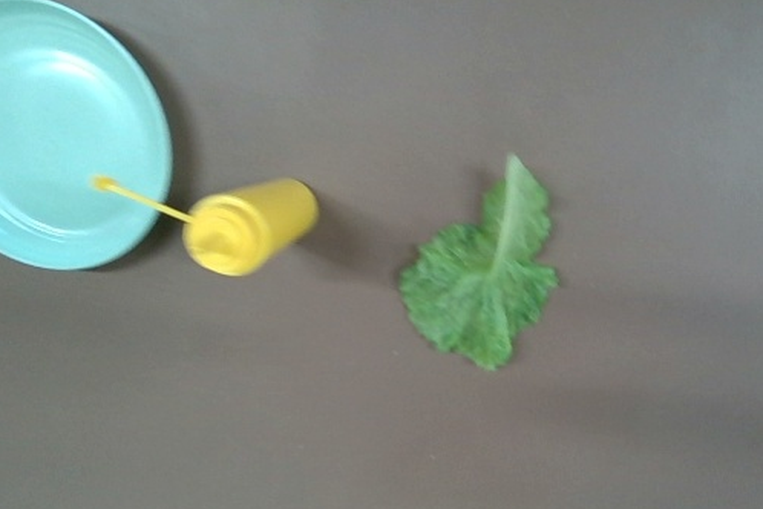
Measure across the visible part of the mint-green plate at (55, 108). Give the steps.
Physical span ~ 19.5 cm
Opposite edges: (59, 5), (59, 269)
Apparent span = 269 - 5 = 264 px
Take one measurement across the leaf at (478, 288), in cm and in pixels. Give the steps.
Physical span ~ 14.1 cm
Opposite edges: (428, 340), (549, 217)
Apparent span = sqrt((549 - 428)**2 + (340 - 217)**2) = 173 px
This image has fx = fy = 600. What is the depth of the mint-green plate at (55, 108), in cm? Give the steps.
Distance = focal length * physical span / apparent span = 600 * 19.5 / 264 = 44.3 cm
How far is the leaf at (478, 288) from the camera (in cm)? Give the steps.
Distance = focal length * physical span / apparent span = 600 * 14.1 / 173 = 48.9 cm
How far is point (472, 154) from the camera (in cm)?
46.1
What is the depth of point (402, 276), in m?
0.491
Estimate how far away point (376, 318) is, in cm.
50.4
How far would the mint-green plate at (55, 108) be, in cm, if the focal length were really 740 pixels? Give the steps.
Distance = focal length * physical span / apparent span = 740 * 19.5 / 264 = 54.7 cm
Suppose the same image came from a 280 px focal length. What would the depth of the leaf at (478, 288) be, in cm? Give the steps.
Distance = focal length * physical span / apparent span = 280 * 14.1 / 173 = 22.8 cm
